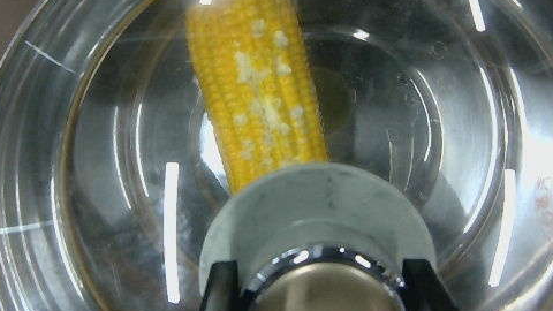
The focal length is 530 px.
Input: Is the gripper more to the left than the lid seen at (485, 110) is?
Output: yes
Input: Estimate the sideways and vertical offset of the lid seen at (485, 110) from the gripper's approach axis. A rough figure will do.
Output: 9 cm to the right, 4 cm up
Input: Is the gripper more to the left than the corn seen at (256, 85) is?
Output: no
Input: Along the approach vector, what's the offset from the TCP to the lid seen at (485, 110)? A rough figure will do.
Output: 10 cm
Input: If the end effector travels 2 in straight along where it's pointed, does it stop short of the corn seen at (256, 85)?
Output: yes
